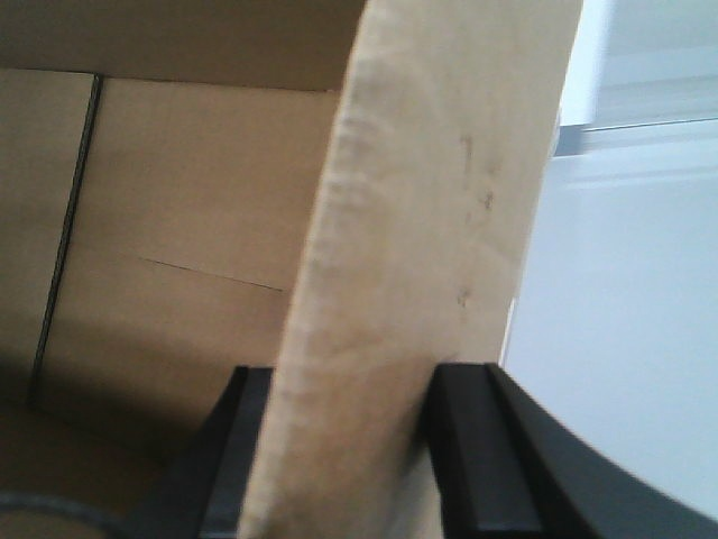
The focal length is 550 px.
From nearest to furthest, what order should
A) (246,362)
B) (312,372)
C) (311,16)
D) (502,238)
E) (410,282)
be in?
(312,372)
(410,282)
(502,238)
(311,16)
(246,362)

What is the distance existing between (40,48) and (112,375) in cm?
22.8

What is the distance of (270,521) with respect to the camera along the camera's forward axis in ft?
0.214

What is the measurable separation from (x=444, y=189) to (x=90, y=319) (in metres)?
0.364

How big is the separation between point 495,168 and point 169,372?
0.300m

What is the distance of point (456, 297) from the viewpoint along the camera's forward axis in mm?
122

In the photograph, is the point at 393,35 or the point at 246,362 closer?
the point at 393,35

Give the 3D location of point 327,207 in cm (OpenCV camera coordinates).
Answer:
(-0.4, -0.6, 7.2)

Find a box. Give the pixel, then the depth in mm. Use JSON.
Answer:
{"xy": [426, 224], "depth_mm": 99}

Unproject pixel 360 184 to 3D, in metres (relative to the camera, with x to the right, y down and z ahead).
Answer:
(0.000, -0.009, 0.075)

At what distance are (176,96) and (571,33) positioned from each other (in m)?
0.283

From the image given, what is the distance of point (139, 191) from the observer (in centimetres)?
39.6

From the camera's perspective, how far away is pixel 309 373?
0.069 metres

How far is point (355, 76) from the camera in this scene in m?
0.074

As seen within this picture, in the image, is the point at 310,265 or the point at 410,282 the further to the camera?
the point at 410,282

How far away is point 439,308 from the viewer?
0.369 ft

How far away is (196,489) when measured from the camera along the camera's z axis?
0.073 meters

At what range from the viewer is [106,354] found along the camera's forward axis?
1.276 feet
